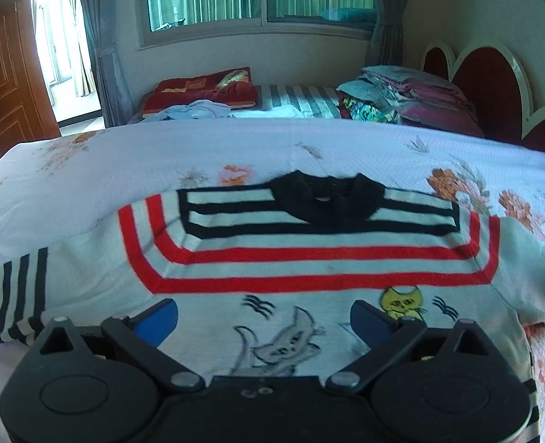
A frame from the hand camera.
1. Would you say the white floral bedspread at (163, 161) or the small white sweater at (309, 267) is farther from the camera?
The white floral bedspread.
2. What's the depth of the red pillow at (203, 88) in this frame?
1392 millimeters.
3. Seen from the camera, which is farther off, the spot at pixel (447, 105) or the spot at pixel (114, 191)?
The spot at pixel (447, 105).
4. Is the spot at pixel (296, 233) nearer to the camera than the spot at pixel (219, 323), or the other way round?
The spot at pixel (219, 323).
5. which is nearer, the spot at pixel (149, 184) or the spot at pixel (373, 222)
The spot at pixel (373, 222).
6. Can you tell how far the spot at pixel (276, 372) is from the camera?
192 millimeters.
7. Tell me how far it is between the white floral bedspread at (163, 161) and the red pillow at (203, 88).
1196 millimeters.
